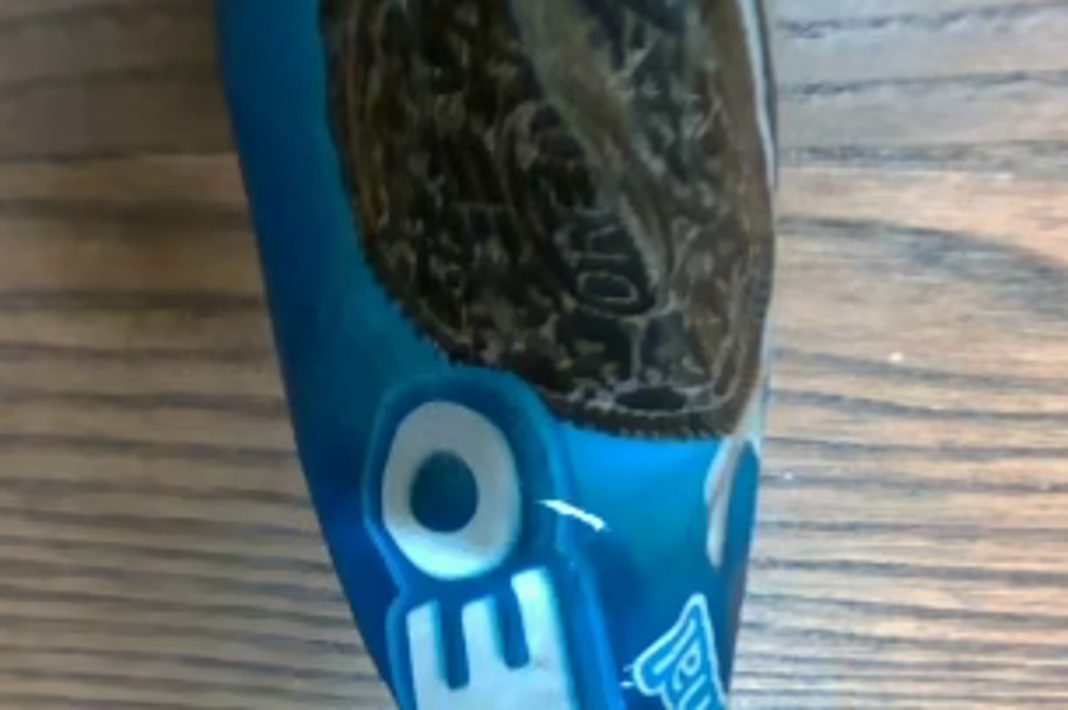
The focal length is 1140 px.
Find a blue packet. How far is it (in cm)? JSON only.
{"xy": [491, 1], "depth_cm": 7.3}
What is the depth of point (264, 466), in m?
0.134
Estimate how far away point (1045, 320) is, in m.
0.126
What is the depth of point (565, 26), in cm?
7.4
